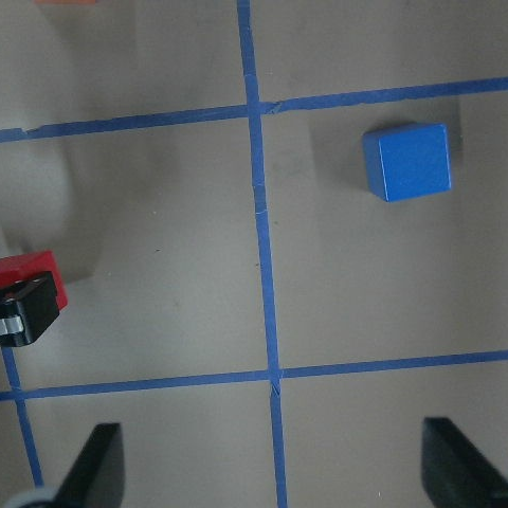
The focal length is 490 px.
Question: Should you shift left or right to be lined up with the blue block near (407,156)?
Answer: Right, I think.

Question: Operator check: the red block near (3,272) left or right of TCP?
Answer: It's left for the red block near (3,272).

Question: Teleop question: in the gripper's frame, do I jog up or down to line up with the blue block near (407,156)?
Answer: Move the gripper up.

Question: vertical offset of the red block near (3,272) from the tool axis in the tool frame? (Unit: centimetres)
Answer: Go 2.4 cm up.

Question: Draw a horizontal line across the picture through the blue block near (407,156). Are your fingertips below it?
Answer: Yes.

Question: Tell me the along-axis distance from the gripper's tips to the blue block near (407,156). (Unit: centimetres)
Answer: Something like 21.0 cm.

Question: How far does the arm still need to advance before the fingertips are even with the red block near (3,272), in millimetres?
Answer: Around 187 mm forward.

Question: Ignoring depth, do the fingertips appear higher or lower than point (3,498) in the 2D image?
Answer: In the 2D image, the fingertips appear higher than point (3,498).

